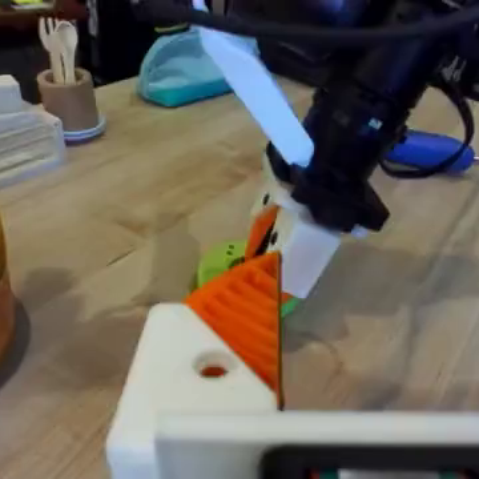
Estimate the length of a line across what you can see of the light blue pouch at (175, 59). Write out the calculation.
Actual size ≈ 9.0 cm
Endpoints: (169, 36), (187, 102)
Apparent size = √((187 − 169)² + (102 − 36)²) = 68 px
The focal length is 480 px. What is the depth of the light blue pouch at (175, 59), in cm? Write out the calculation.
Distance = focal length × actual size / apparent size = 480 × 9.0 / 68 = 63.5 cm
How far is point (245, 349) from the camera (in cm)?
12.0
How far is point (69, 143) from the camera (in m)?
0.575
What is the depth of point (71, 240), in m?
0.435
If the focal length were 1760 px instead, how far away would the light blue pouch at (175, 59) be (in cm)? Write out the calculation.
Distance = focal length × actual size / apparent size = 1760 × 9.0 / 68 = 232.9 cm
